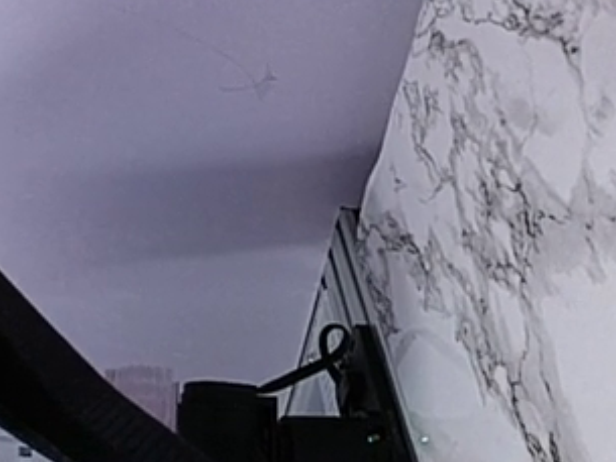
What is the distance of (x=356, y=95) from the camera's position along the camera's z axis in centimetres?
51.3

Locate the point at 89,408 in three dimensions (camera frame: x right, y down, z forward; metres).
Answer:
(-0.029, 0.023, 0.086)

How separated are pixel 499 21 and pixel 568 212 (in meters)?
0.115

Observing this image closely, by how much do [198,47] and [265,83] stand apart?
56 millimetres

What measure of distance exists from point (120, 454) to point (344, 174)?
49.0cm

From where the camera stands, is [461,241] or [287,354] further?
[287,354]

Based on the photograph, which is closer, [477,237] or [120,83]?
[477,237]

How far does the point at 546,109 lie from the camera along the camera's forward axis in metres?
0.276

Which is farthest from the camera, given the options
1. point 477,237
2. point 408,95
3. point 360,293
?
point 360,293

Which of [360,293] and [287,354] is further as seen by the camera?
[287,354]

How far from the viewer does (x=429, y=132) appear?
0.400 m

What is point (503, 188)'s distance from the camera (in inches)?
12.10

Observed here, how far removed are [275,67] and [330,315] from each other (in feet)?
0.683

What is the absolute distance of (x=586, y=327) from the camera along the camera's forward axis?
23.7 centimetres

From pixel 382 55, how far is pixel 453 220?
0.601ft

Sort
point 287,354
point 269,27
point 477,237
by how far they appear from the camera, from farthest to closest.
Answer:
point 287,354 → point 269,27 → point 477,237

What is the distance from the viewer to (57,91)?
1.583 ft

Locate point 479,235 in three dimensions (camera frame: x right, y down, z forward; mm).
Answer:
(82, 1, 328)

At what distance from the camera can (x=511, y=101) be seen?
12.08 inches

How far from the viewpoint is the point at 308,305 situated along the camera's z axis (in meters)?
0.656

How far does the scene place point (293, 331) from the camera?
679 millimetres

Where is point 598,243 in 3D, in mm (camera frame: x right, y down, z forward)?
(104, 3, 236)

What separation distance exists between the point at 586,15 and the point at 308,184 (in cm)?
33.5
